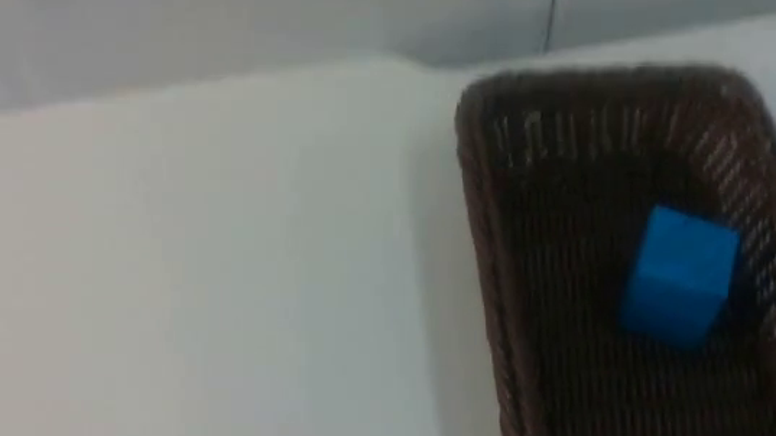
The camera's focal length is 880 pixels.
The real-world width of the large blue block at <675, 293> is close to 5.0 cm.
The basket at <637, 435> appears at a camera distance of 48.7 cm.
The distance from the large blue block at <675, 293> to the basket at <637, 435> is 8.0 cm.
